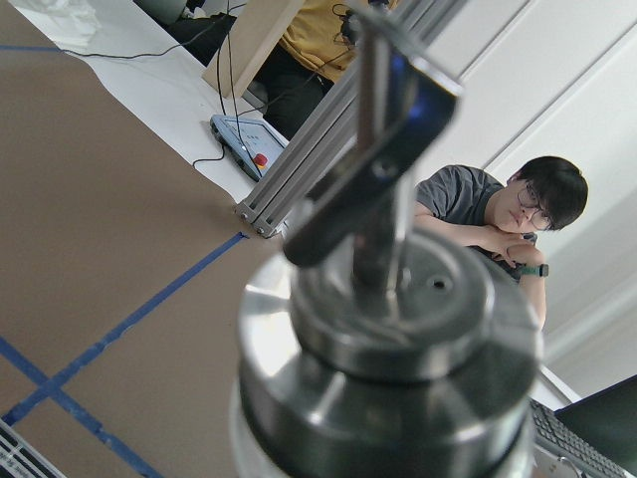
The camera is separated from point <496, 161> by 240cm.
The camera is separated from point <183, 120> by 103cm.
The camera is separated from point <421, 378> by 12cm.
The camera is separated from point <543, 166> by 129cm.
The camera is separated from point <574, 115> by 224cm.
The camera is separated from point <205, 86> by 127cm.
Relative to the camera, point <516, 227> sits at a depth of 133cm.
